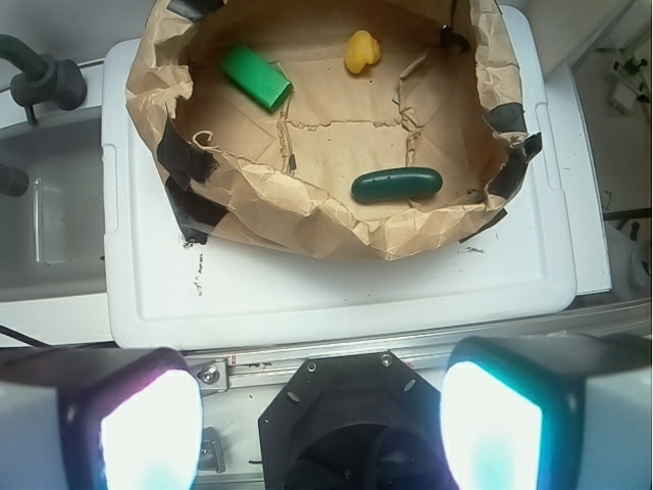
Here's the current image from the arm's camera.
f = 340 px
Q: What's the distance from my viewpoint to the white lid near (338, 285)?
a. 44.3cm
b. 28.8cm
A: b.
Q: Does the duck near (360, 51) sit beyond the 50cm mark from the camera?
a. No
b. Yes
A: a.
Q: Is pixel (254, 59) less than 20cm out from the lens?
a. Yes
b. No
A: b.
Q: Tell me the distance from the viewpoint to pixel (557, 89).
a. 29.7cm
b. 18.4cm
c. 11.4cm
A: a.
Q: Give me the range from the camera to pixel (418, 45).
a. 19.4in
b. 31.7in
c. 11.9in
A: c.
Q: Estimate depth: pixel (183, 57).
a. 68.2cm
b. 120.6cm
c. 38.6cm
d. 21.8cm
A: d.
